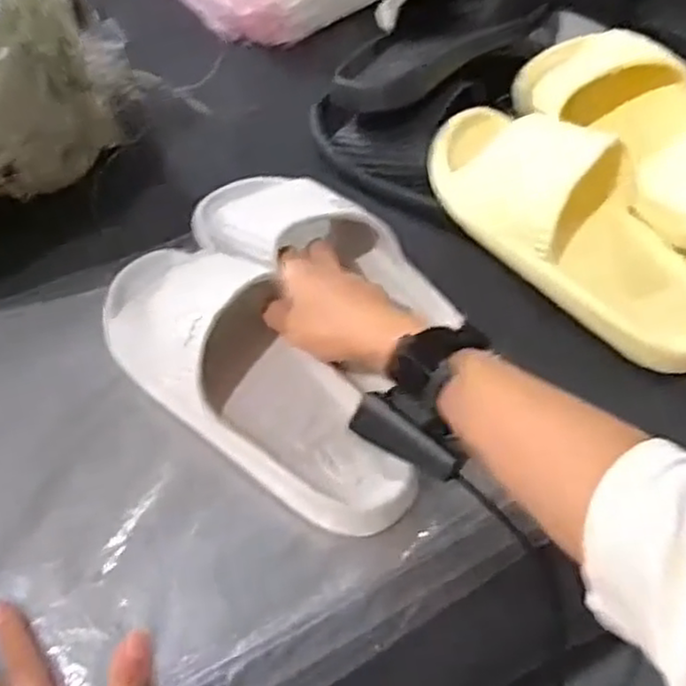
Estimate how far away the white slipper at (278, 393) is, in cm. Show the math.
Edges: (126, 266), (409, 510)
Actual size across the view ≈ 24.7 cm
Apparent size = sqrt((409 - 126)^2 + (510 - 266)^2) = 374 px
Focal length ≈ 690 px
Distance from the camera = focal length * actual size / apparent size = 690 * 24.7 / 374 = 45.6 cm
